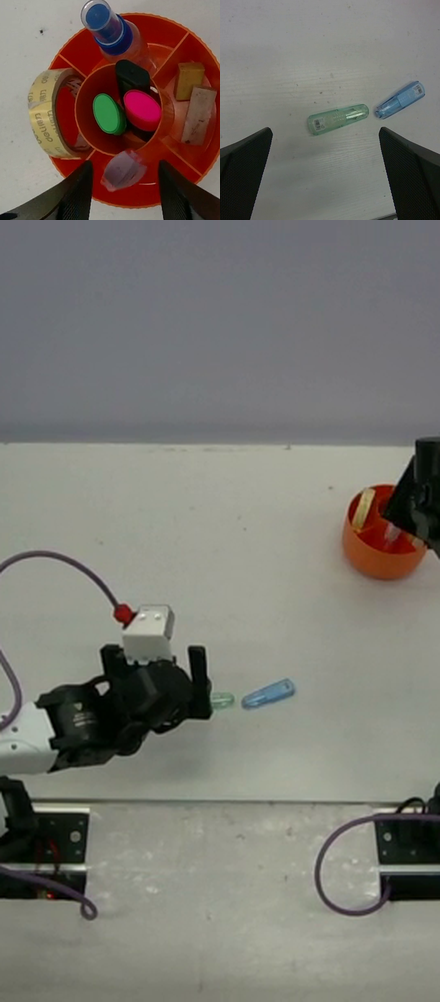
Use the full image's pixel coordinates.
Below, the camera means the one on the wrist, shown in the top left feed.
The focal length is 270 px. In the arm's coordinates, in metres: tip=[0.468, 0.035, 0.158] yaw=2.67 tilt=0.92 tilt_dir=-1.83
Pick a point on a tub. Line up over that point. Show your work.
Tub: pixel (210, 159)
Going straight down, the gripper lands at: (134, 158)
Offset right in the image ≈ 0.048 m
Offset up in the image ≈ -0.004 m
Image right, in the arm's axes = (cos(yaw), sin(yaw)) = (cos(2.67), sin(2.67)) = (-0.891, 0.454)
Image up, in the arm's axes = (-sin(yaw), cos(yaw)) = (-0.454, -0.891)
Move = offset right × image right + offset up × image up = 0.048 × (-0.891, 0.454) + (-0.004) × (-0.454, -0.891) = (-0.041, 0.025) m
New position = tip + move = (0.468, 0.035) + (-0.041, 0.025) = (0.427, 0.060) m
Distance to move = √((-0.041)² + 0.025²) = 0.048 m
Lined up before the move (within 0.02 m)? 0.048 ≥ 0.02, so no
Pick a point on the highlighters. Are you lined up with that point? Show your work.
Highlighters: pixel (143, 109)
Going straight down, the gripper lands at: (134, 158)
Offset right in the image ≈ 0.006 m
Offset up in the image ≈ 0.031 m
Image right, in the arm's axes = (cos(yaw), sin(yaw)) = (cos(2.67), sin(2.67)) = (-0.891, 0.454)
Image up, in the arm's axes = (-sin(yaw), cos(yaw)) = (-0.454, -0.891)
Move = offset right × image right + offset up × image up = 0.006 × (-0.891, 0.454) + 0.031 × (-0.454, -0.891) = (-0.019, -0.025) m
New position = tip + move = (0.468, 0.035) + (-0.019, -0.025) = (0.449, 0.010) m
Distance to move = √((-0.019)² + (-0.025)²) = 0.031 m
Lined up (within 0.02 m)? 0.031 ≥ 0.02, so no
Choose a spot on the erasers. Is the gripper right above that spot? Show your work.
Erasers: pixel (198, 115)
Going straight down, the gripper lands at: (134, 158)
Offset right in the image ≈ 0.039 m
Offset up in the image ≈ 0.031 m
Image right, in the arm's axes = (cos(yaw), sin(yaw)) = (cos(2.67), sin(2.67)) = (-0.891, 0.454)
Image up, in the arm's axes = (-sin(yaw), cos(yaw)) = (-0.454, -0.891)
Move = offset right × image right + offset up × image up = 0.039 × (-0.891, 0.454) + 0.031 × (-0.454, -0.891) = (-0.049, -0.010) m
New position = tip + move = (0.468, 0.035) + (-0.049, -0.010) = (0.419, 0.025) m
Distance to move = √((-0.049)² + (-0.010)²) = 0.050 m
Lined up (within 0.02 m)? 0.050 ≥ 0.02, so no
